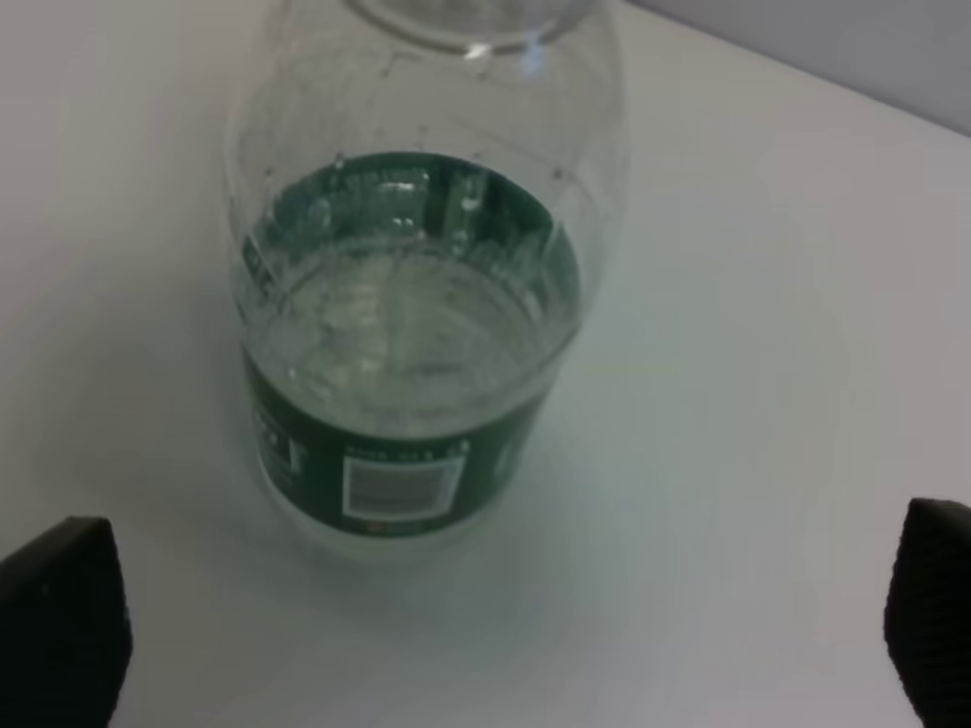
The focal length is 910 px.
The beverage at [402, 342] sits 10 centimetres from the gripper's fingertips.
